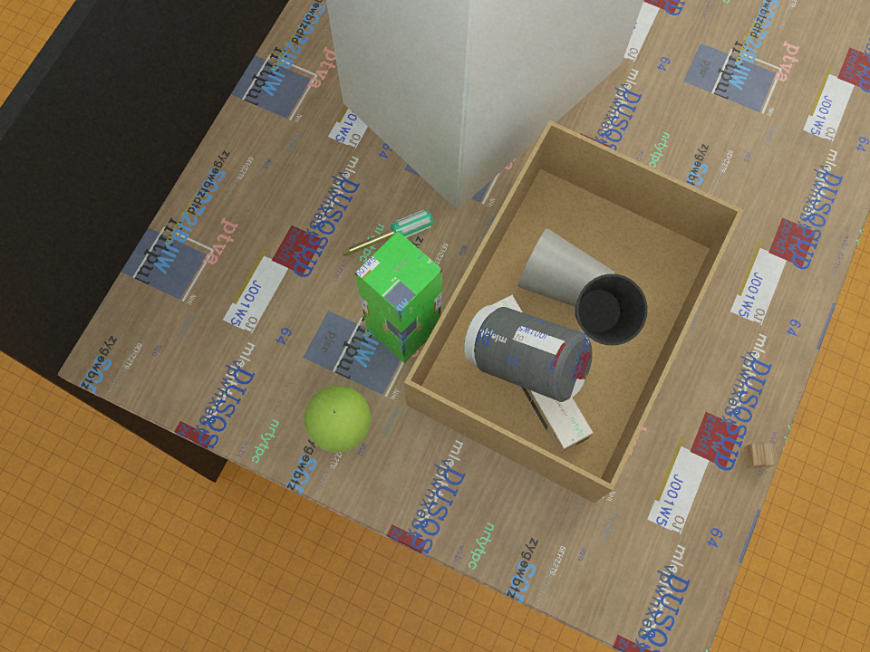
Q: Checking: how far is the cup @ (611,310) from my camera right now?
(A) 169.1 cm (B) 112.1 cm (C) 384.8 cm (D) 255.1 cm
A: (B) 112.1 cm
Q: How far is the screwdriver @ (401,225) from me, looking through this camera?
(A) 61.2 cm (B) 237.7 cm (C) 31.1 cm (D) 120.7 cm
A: (D) 120.7 cm
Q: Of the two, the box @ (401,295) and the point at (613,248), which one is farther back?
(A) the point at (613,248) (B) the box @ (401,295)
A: (A) the point at (613,248)
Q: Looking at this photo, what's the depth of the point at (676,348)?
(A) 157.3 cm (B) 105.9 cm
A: (B) 105.9 cm
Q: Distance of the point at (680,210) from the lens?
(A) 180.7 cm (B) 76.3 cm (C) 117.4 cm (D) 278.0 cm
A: (C) 117.4 cm
